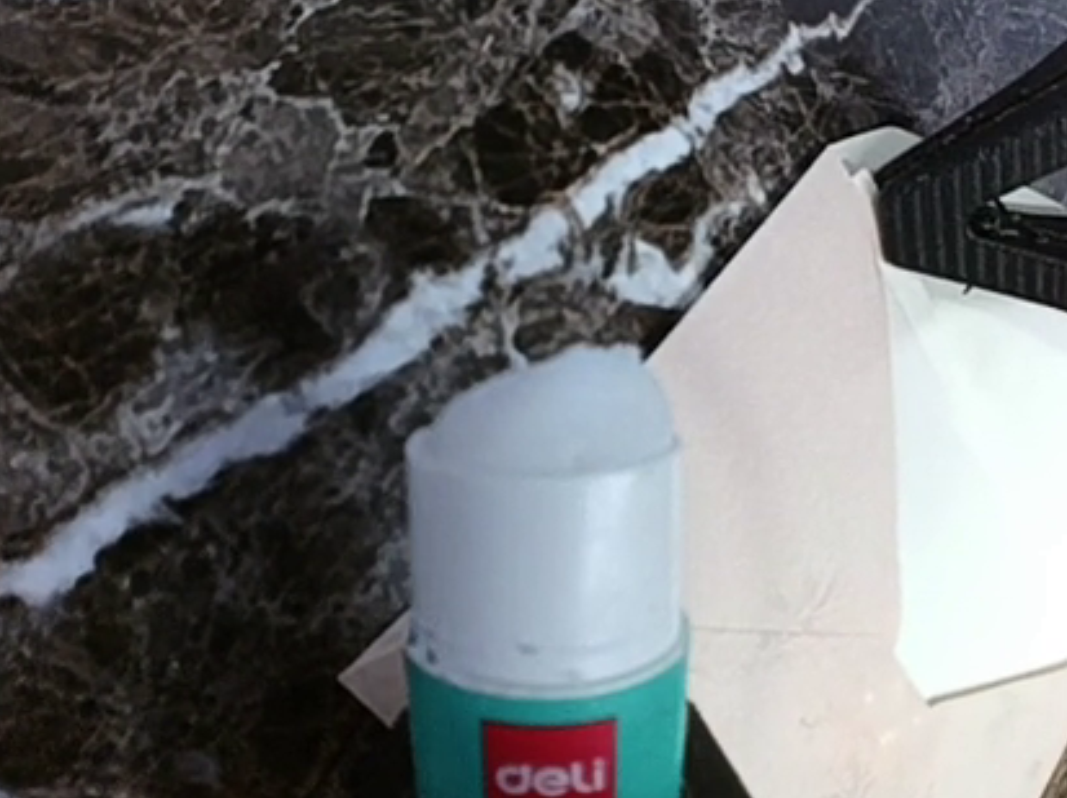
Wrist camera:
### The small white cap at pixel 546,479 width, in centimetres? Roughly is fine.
2 centimetres.

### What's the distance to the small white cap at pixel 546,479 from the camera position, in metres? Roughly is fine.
0.06 metres.

